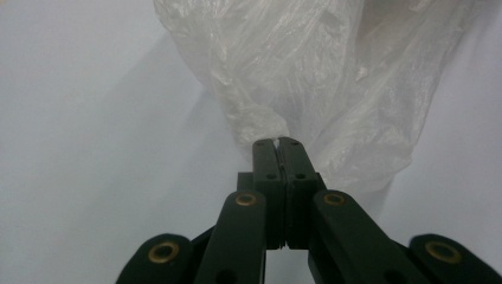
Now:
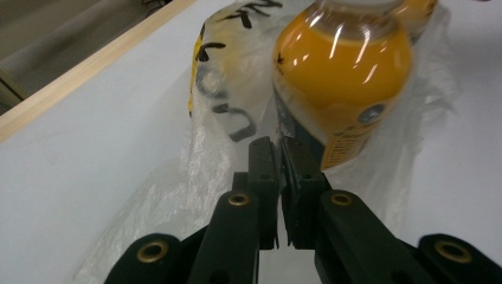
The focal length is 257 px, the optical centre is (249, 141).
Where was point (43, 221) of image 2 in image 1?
[102, 42]
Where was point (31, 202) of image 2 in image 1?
[87, 26]
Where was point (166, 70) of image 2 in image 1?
out of view
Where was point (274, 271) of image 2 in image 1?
[338, 98]
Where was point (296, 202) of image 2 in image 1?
on the gripper
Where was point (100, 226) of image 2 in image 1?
[159, 50]
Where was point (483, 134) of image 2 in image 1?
out of view
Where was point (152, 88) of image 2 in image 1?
out of view
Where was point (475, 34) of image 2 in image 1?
out of view
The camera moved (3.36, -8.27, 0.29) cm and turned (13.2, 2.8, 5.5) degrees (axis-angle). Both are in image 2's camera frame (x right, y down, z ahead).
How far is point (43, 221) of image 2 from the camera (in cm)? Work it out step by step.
Match in image 1: (102, 42)
Lens distortion: small
With the camera's turn undone = (102, 42) rotated by (-13.2, -2.8, -5.5) degrees = (87, 118)
Shift in y = 118 - 221 = -103 px
Pixels from centre = 118 - 141 = -23 px
Depth = (focal length * move down - pixels from centre * move ahead) / shift = (257 * (-8.27) - (-23) * 0.29) / (-103) = (-2125.39 - (-6.67)) / (-103) = -2118.72 / (-103) = 20.6 cm
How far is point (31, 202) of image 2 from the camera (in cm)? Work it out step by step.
Match in image 1: (87, 26)
Lens distortion: small
With the camera's turn undone = (87, 26) rotated by (-13.2, -2.8, -5.5) degrees = (73, 105)
Shift in y = 105 - 202 = -97 px
Pixels from centre = 105 - 141 = -36 px
Depth = (focal length * move down - pixels from centre * move ahead) / shift = (257 * (-8.27) - (-36) * 0.29) / (-97) = (-2125.39 - (-10.44)) / (-97) = -2114.95 / (-97) = 21.8 cm
